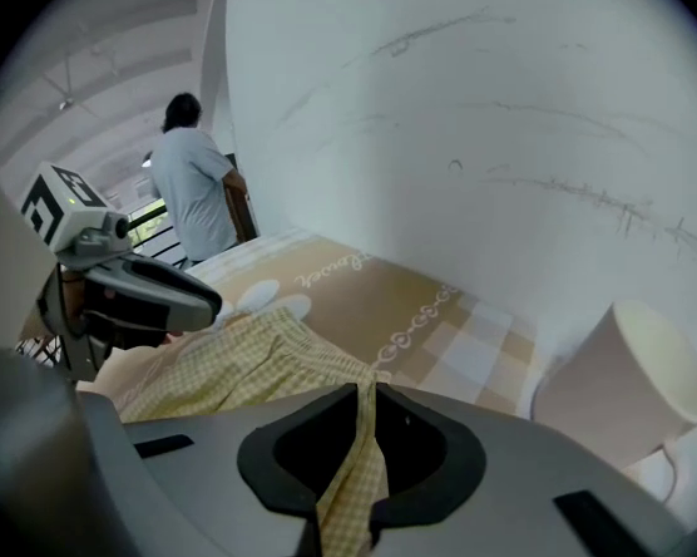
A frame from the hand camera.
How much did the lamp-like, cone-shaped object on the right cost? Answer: Can't tell from the photo.
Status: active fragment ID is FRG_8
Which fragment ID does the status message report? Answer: The status message reports fragment ID FRG_8.
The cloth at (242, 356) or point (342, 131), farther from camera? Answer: point (342, 131)
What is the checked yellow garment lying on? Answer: A brown and white patterned cloth.
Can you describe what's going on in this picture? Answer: A gripper holds a piece of yellow checked fabric over a patterned brown cloth beside a scuffed white wall, with another gripper device at left and a person facing away in the background.
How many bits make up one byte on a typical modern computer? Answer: Eight bits.
